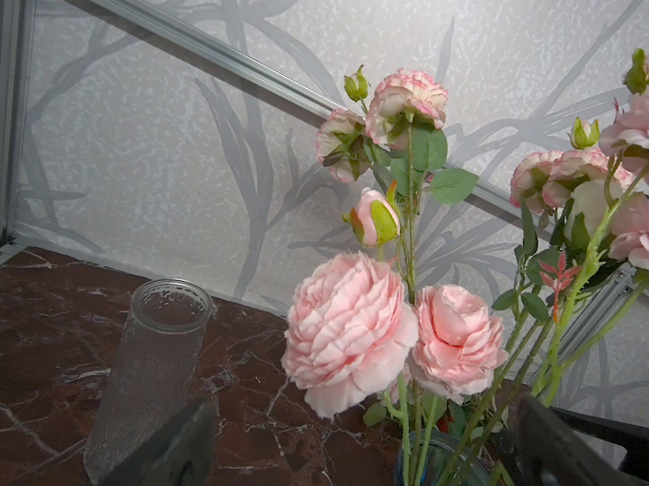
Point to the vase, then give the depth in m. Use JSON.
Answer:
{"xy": [448, 474], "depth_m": 0.268}

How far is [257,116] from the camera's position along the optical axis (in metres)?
0.558

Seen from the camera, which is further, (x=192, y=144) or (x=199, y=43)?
(x=192, y=144)

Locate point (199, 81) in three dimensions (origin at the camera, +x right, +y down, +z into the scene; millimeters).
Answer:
(-193, -239, 533)

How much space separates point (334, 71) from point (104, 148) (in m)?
0.392

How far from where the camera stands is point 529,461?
0.267ft

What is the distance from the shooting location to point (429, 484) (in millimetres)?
272

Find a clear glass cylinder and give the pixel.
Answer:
(150, 373)

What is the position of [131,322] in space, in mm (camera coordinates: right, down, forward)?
(-161, 63, 304)

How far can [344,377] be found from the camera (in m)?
0.148

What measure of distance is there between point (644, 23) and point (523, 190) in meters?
0.479

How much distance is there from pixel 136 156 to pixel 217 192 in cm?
13.3

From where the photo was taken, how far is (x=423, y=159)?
0.952ft

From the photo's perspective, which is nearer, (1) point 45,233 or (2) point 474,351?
(2) point 474,351

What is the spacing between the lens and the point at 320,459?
0.469 meters

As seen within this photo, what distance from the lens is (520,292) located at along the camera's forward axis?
0.288m

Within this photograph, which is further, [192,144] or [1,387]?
[192,144]

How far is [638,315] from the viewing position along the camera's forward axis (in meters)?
0.670

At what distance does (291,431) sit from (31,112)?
1.945ft
